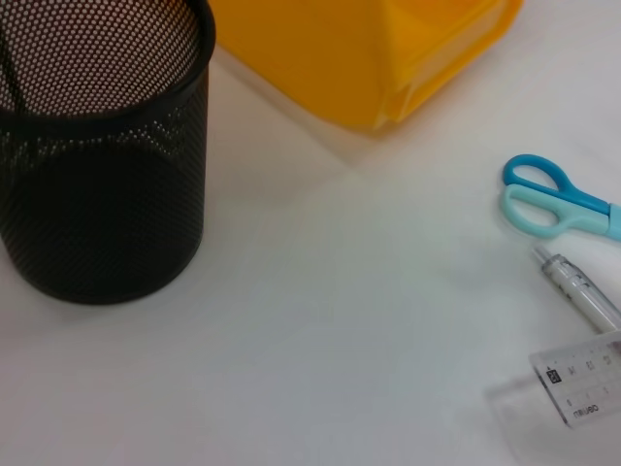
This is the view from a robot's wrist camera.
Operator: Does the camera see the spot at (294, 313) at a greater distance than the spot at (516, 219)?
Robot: no
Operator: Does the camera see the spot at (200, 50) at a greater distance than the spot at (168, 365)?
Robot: no
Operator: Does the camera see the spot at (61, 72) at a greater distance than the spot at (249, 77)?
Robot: no
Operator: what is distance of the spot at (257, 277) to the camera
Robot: 25.1 cm.
